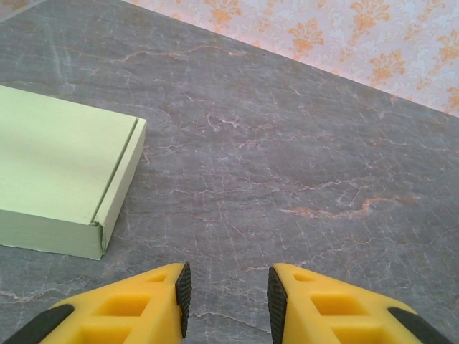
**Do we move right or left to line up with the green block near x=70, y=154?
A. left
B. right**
A.

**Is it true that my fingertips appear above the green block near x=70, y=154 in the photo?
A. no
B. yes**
A.

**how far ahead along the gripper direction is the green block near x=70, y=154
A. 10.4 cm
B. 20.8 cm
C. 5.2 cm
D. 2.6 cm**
A.

